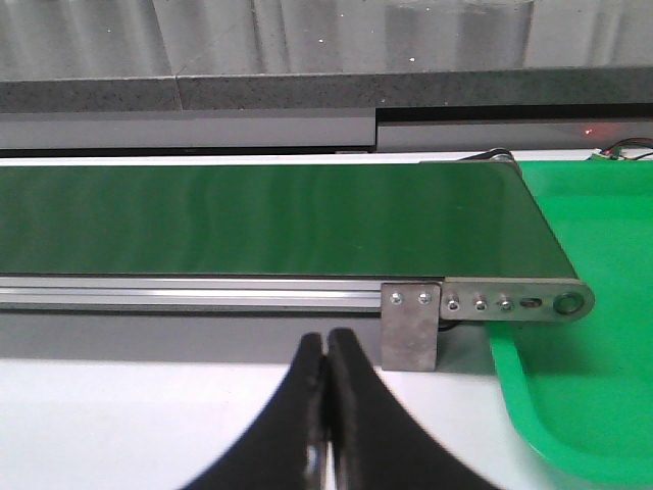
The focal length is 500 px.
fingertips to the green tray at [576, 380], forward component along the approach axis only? about 15.3 cm
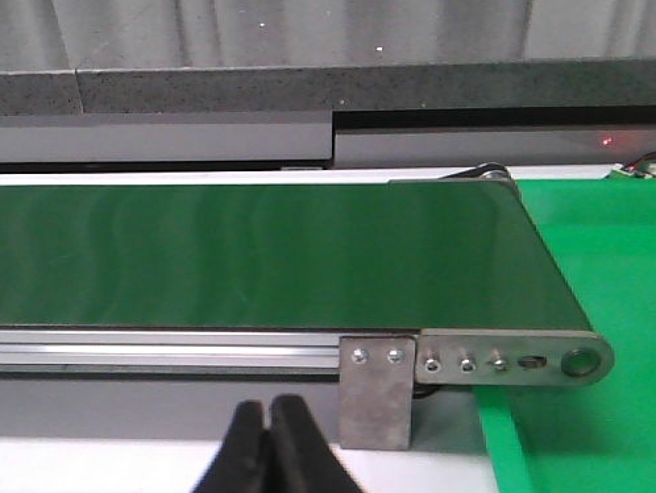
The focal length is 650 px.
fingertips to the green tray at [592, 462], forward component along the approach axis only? about 15.4 cm
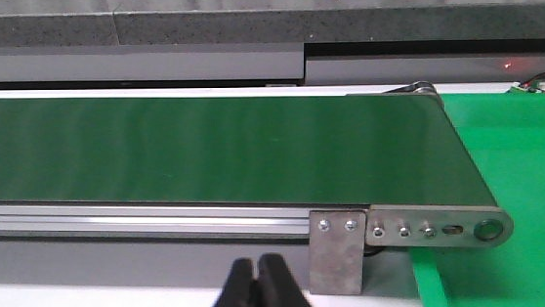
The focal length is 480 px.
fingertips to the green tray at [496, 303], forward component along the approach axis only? about 15.3 cm
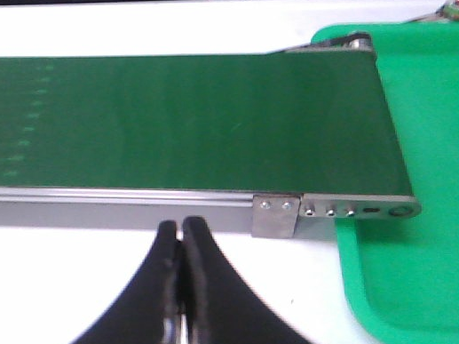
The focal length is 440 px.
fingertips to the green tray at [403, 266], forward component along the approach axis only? about 18.4 cm
